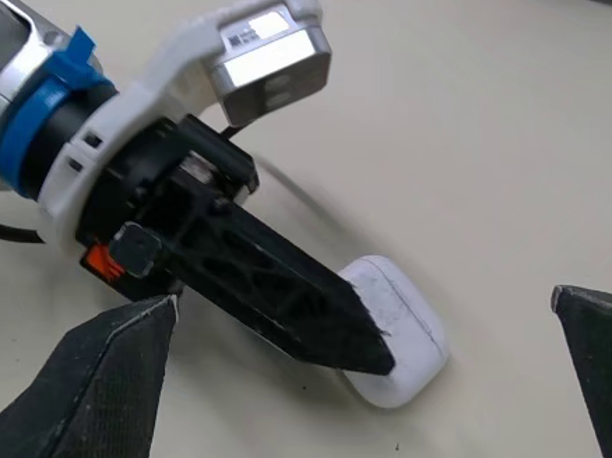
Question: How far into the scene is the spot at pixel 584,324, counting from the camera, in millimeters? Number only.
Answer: 91

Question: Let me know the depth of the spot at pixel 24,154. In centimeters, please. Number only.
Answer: 19.1

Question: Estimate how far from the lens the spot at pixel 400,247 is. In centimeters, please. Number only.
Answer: 27.4

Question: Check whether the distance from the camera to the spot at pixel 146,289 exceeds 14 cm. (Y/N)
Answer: Y.

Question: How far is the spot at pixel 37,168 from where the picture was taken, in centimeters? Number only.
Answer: 19.1

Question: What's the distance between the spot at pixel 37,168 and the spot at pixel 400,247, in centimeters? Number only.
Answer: 16.7

